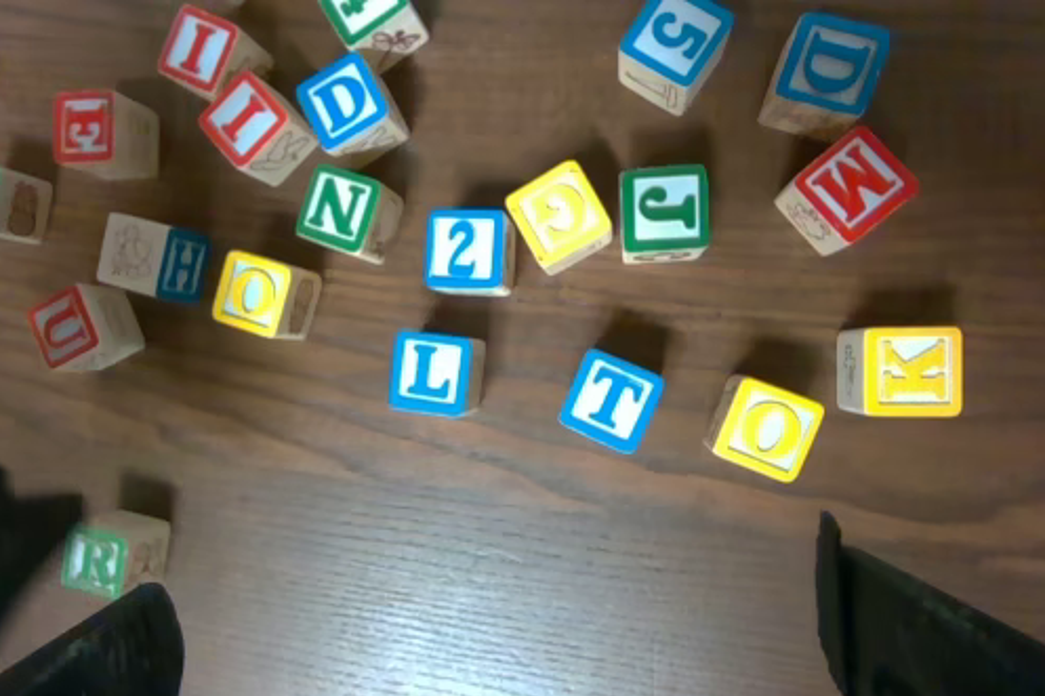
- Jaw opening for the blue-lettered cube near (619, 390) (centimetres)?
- about 3.0 cm
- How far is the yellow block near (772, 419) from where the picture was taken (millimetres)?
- about 238 mm
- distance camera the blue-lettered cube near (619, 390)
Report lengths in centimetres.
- about 24.8 cm
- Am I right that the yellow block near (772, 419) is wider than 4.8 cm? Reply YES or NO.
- NO
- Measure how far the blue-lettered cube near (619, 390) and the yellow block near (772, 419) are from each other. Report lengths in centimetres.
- about 5.4 cm
